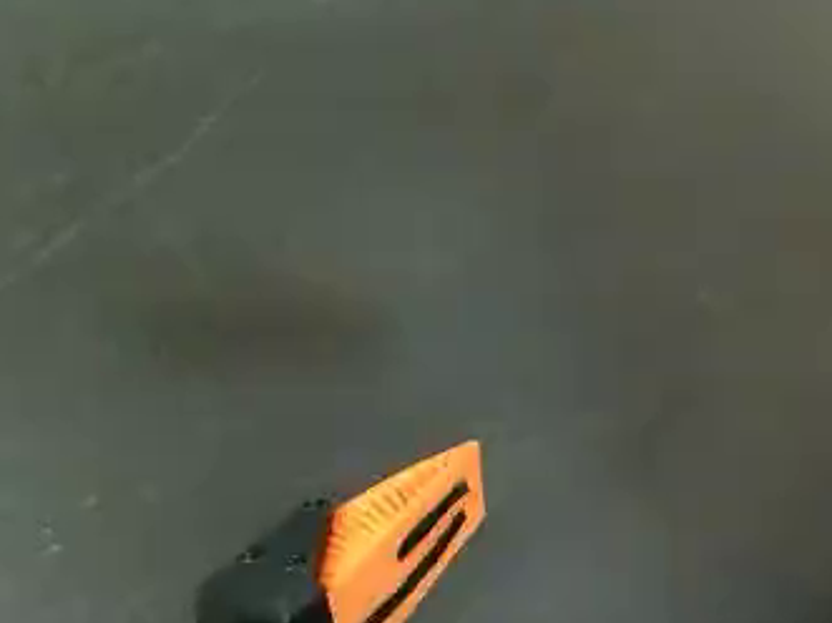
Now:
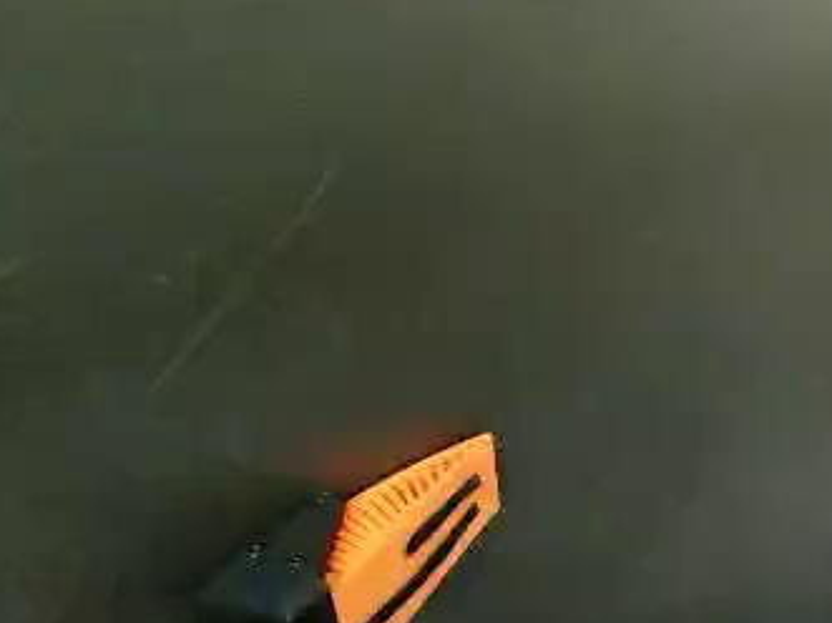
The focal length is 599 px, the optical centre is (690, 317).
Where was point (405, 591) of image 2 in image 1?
on the gripper
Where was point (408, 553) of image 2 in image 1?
on the gripper
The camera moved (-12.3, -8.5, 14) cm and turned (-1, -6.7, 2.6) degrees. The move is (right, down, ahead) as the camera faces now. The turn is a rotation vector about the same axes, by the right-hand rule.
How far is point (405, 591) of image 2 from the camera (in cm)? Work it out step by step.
In image 1: it moves with the camera, so can't triangulate
Depth ≈ 14.6 cm
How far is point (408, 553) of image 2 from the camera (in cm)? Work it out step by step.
In image 1: it moves with the camera, so can't triangulate
Depth ≈ 14.6 cm
